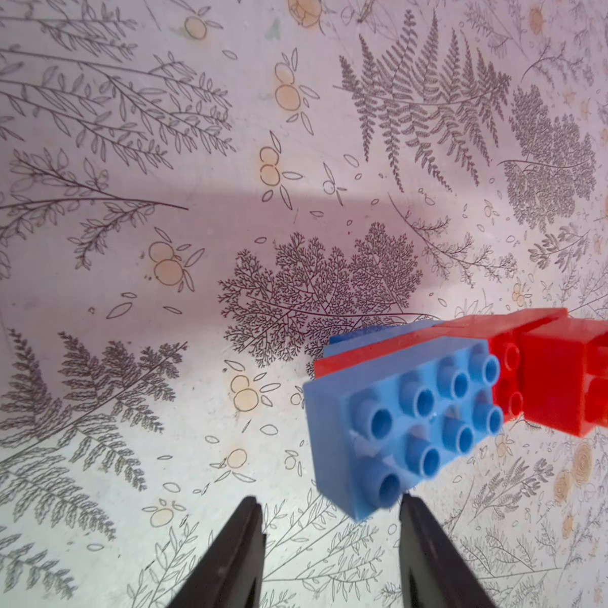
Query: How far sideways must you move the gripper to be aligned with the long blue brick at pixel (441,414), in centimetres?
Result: Best guess: 2.9 cm right.
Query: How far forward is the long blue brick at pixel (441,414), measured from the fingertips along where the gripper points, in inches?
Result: The long blue brick at pixel (441,414) is 0.4 in ahead.
